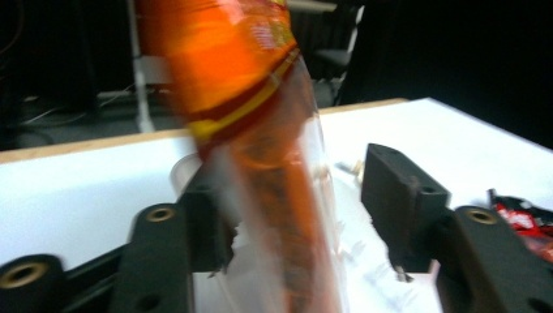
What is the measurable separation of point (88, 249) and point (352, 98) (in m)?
1.575

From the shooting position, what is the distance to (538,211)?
0.316 metres

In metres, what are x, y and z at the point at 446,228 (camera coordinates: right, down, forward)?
(0.044, 0.018, 0.073)

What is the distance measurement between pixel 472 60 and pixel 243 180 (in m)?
1.360

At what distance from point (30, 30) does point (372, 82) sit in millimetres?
1697

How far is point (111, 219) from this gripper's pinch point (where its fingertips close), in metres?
0.207

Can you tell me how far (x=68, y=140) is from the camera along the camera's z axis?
4.618 ft

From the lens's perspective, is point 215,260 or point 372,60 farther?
point 372,60

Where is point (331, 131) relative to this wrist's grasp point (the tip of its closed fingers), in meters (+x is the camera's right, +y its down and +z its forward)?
(0.079, -0.049, 0.341)

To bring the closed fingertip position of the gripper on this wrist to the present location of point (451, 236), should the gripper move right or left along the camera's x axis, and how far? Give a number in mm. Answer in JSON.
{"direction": "right", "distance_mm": 33}

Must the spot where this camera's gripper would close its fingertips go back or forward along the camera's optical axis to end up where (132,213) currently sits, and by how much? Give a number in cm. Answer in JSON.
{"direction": "forward", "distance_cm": 14.0}

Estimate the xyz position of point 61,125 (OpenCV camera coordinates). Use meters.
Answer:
(-1.151, -0.168, 1.506)

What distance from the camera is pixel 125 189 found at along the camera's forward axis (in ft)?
0.910

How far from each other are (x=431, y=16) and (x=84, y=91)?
1658 millimetres

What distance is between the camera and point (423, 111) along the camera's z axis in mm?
593

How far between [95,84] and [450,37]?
1613 mm

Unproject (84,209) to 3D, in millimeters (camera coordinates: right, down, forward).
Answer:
(-171, 46, 250)

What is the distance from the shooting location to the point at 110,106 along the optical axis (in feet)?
5.788

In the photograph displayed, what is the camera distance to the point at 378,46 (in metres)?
1.447

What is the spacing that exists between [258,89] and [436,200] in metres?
0.055

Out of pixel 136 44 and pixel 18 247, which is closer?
pixel 18 247

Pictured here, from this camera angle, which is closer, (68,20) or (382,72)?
(68,20)

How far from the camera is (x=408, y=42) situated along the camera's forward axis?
134.6 cm

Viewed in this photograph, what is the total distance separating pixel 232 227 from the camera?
85mm

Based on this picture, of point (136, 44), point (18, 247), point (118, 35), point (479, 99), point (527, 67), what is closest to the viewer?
point (18, 247)

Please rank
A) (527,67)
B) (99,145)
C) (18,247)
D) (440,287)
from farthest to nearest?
(527,67) > (99,145) > (18,247) > (440,287)

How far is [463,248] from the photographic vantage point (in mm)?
62
